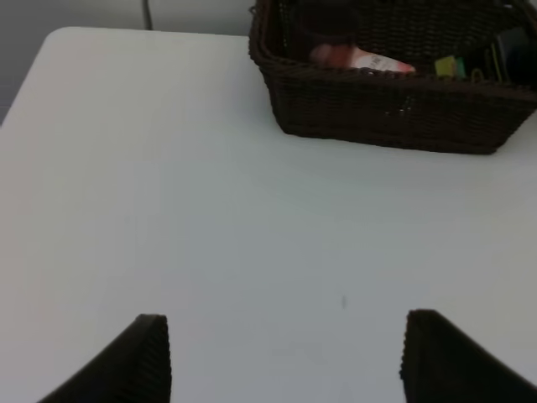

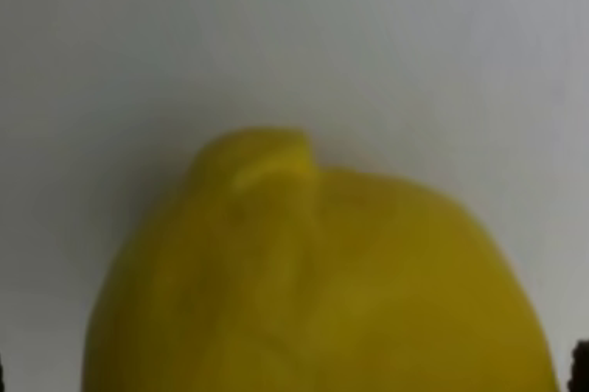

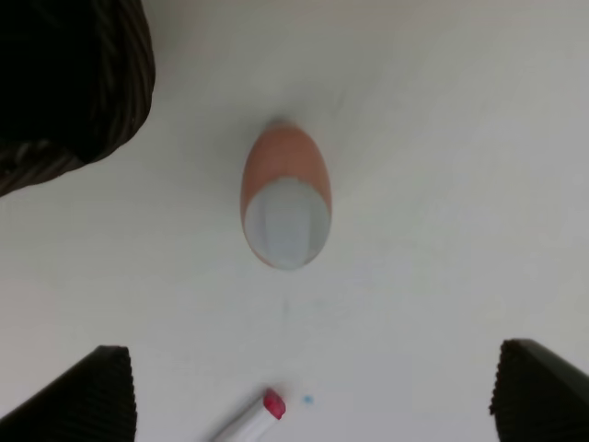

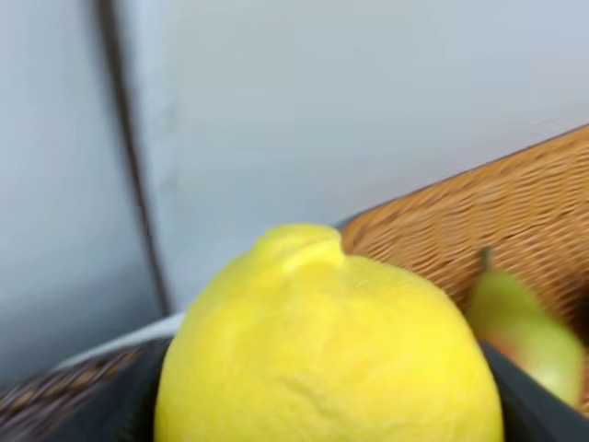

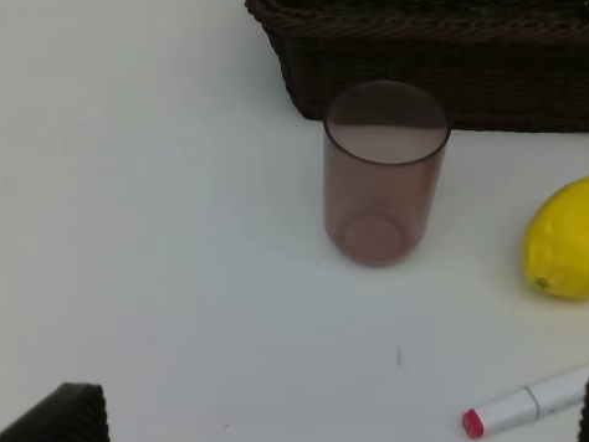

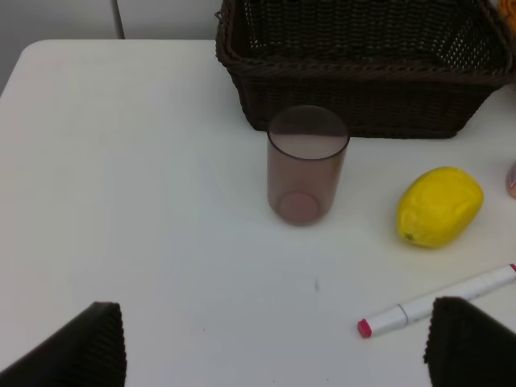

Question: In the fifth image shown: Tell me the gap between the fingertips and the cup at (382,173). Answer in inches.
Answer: 10.5 inches

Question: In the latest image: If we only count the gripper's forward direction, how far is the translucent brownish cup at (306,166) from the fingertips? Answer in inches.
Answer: 10.2 inches

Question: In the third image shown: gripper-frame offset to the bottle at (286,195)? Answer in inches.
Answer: 0.3 inches to the left, 0.7 inches up, 2.3 inches forward

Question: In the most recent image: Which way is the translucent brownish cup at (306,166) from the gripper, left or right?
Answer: Right

